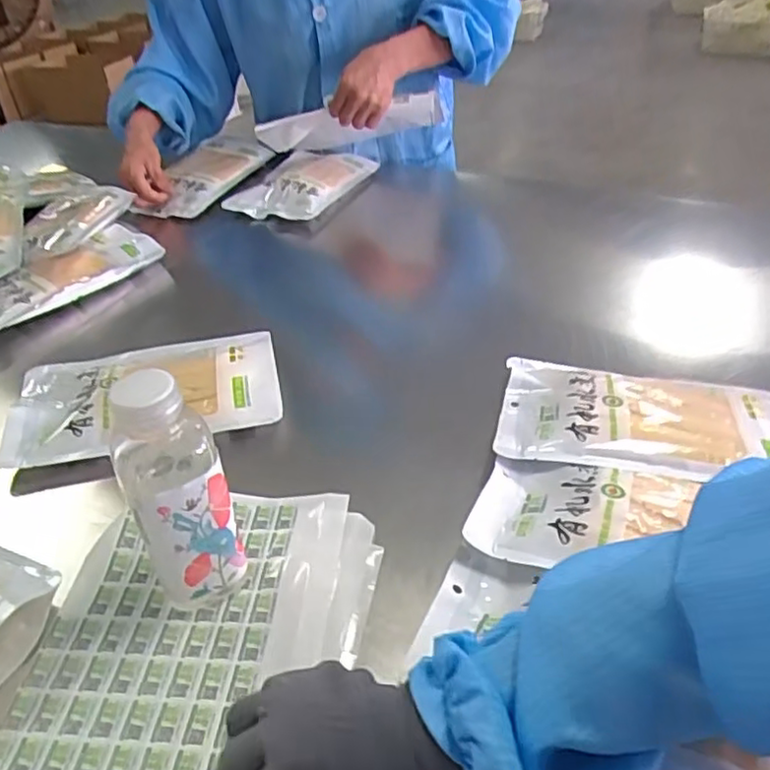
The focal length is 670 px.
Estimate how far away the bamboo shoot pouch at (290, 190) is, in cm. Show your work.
Endpoints: (221, 206), (378, 164)
Real size ≈ 26.5 cm
Apparent size = √((378 - 221)² + (206 - 164)²) = 163 px
Distance from the camera = focal length × real size / apparent size = 670 × 26.5 / 163 = 108.9 cm
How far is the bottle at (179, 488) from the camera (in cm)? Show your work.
Endpoints: (135, 371), (212, 602)
Real size ≈ 16.7 cm
Apparent size = √((212 - 135)² + (602 - 371)²) = 243 px
Distance from the camera = focal length × real size / apparent size = 670 × 16.7 / 243 = 46.0 cm
